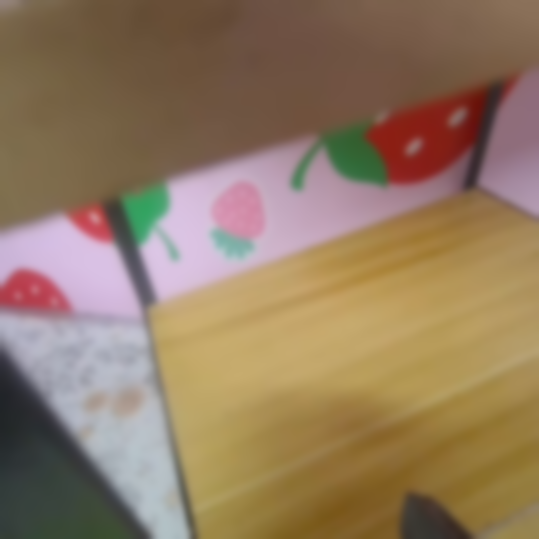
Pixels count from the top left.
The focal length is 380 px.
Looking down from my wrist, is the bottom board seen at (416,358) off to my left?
No.

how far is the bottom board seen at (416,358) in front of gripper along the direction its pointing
About 114 mm.

